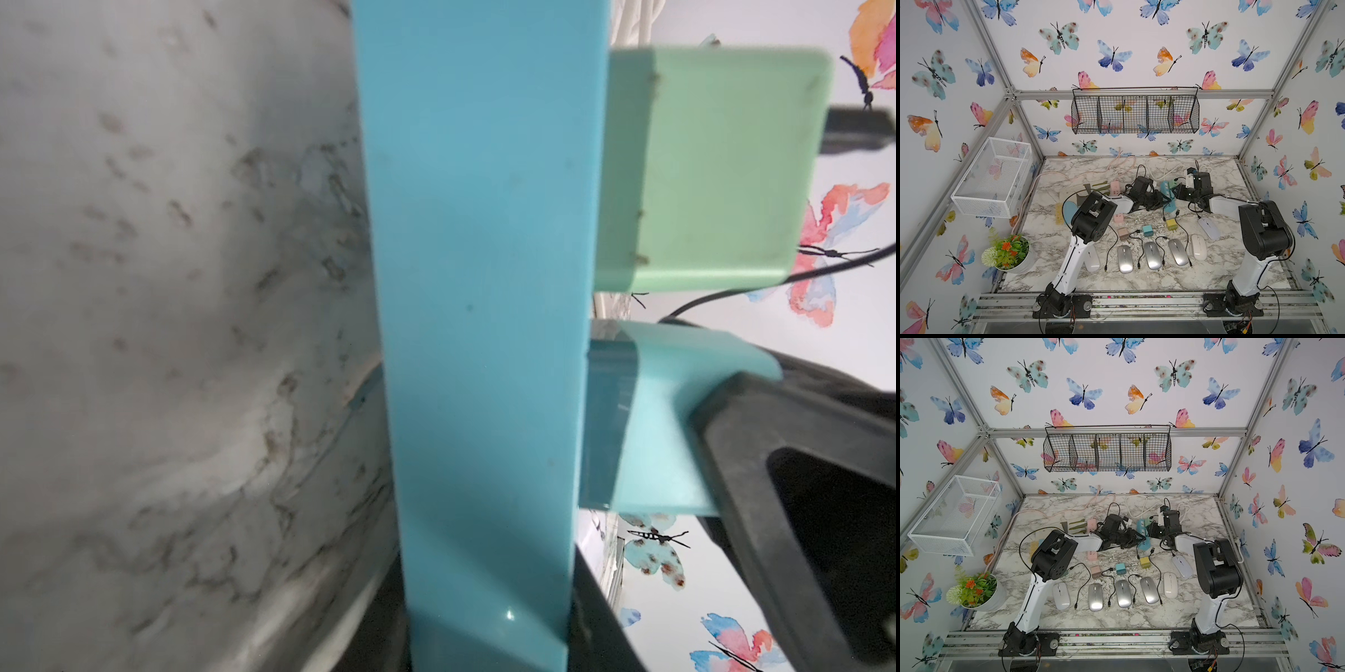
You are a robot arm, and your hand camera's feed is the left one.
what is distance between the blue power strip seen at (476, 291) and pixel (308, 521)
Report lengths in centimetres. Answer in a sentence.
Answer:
Measured in 3D, the distance from the blue power strip seen at (476, 291) to pixel (308, 521) is 6.0 cm.
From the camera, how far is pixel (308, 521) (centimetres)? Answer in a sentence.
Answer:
From the viewpoint of this photo, pixel (308, 521) is 8.0 cm away.
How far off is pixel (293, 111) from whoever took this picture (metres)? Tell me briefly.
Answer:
Pixel (293, 111) has a depth from the camera of 0.069 m.
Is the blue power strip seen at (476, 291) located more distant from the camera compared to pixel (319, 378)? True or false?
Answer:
False
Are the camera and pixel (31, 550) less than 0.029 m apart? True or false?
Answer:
False
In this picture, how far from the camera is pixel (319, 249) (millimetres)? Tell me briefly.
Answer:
Looking through the camera, pixel (319, 249) is about 76 mm away.
